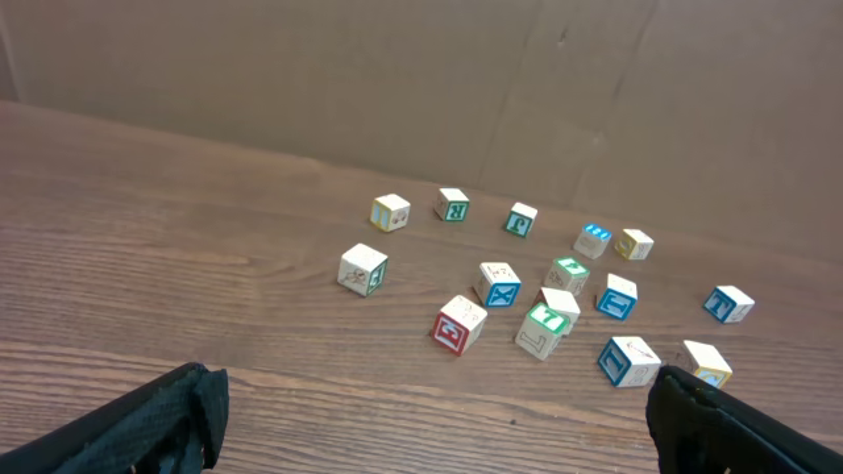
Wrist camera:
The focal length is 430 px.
How much is the width of the pale wooden cube at <390, 206>?
Answer:
40 millimeters
Nearer to camera: the block at <627, 361>, or the pale wooden cube at <390, 206>?
Answer:
the block
